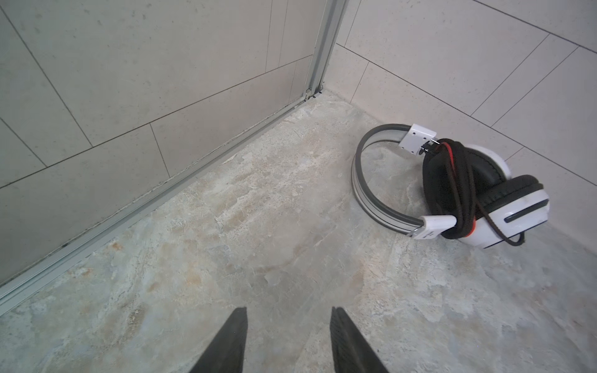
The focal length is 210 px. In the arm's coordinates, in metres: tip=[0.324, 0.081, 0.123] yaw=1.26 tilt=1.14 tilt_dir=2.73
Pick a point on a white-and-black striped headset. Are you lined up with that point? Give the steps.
White-and-black striped headset: at (433, 190)
Spot straight below the gripper: (257, 347)
Gap right in the image ≈ 0.240 m
Gap up in the image ≈ 0.178 m
Image right, in the arm's axes = (cos(yaw), sin(yaw)) = (cos(1.26), sin(1.26)) = (0.306, 0.952)
Image up, in the arm's axes = (-sin(yaw), cos(yaw)) = (-0.952, 0.306)
Move = gap right * image right + gap up * image up = 0.240 * (0.306, 0.952) + 0.178 * (-0.952, 0.306) = (-0.096, 0.283) m
Target = tip + move = (0.324, 0.081) + (-0.096, 0.283) = (0.228, 0.364) m
Distance to move = sqrt((-0.096)^2 + 0.283^2) = 0.299 m
Lined up (within 0.02 m)? 0.299 >= 0.02, so no
